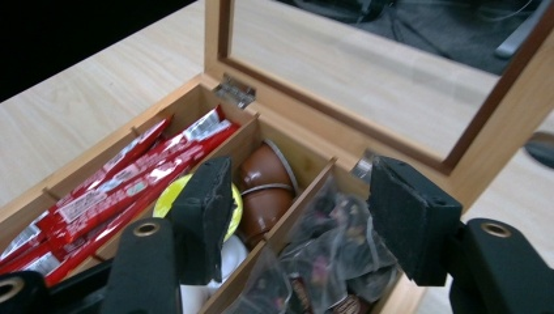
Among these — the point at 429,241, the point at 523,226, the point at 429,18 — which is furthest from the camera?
the point at 429,18

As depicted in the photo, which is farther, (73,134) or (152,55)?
(152,55)

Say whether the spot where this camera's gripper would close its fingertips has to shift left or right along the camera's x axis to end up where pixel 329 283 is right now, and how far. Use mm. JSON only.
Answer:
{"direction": "right", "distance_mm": 21}

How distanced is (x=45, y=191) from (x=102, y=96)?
214 millimetres

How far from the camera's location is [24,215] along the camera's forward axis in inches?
7.31

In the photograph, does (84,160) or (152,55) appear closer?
(84,160)

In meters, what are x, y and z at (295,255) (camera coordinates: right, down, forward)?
(0.012, 0.056, 0.162)

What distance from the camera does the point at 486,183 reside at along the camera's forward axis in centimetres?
14.7

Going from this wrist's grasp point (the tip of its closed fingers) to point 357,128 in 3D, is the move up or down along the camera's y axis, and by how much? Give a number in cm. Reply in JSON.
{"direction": "up", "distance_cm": 2.7}

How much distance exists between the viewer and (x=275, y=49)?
0.400 m

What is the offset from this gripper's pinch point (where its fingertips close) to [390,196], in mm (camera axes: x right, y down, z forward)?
(24, 3, -32)

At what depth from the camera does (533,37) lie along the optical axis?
4.57 inches

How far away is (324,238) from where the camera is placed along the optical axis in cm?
16.6

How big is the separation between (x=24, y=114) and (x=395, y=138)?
431 mm

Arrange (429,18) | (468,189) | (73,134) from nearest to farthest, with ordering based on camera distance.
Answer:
(468,189) < (73,134) < (429,18)

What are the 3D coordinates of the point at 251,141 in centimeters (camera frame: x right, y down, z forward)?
(-1.9, -1.3, 22.5)

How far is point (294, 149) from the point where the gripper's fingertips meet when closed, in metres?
0.098

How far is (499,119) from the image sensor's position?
0.133 meters

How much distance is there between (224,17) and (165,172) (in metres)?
0.127

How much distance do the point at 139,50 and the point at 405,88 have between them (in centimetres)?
37.8

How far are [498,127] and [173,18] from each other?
492 mm

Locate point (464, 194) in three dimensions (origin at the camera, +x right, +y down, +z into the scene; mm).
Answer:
(104, 20, 156)

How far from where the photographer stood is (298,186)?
0.752ft

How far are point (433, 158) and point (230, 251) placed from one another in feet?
0.457

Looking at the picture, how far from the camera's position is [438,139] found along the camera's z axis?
0.286m

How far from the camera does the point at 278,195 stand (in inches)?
7.72

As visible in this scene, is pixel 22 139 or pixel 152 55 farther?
pixel 152 55
